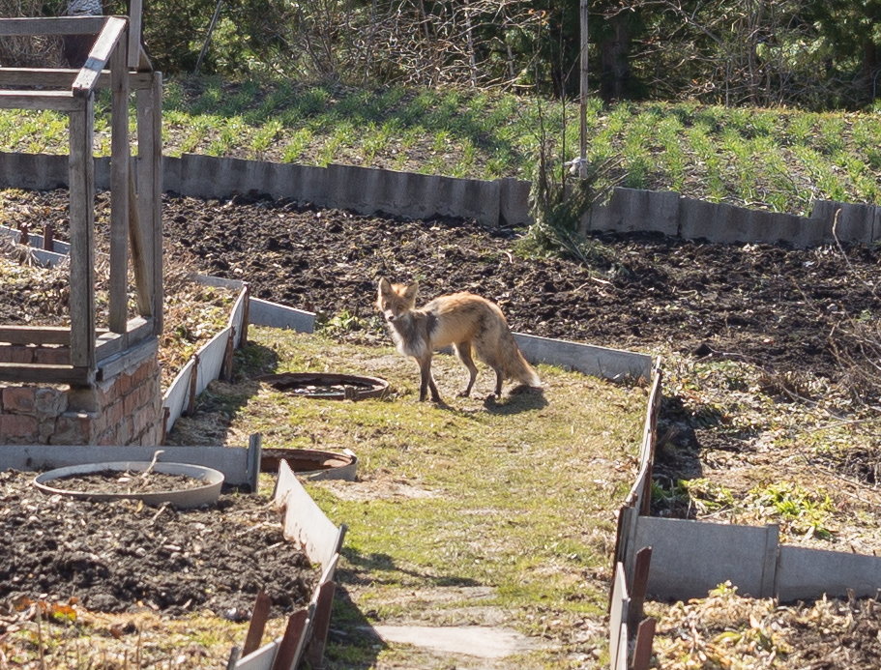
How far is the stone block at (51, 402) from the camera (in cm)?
1468.0
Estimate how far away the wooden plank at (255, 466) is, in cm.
1403.1
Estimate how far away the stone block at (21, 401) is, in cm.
1474.2
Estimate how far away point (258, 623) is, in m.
8.961
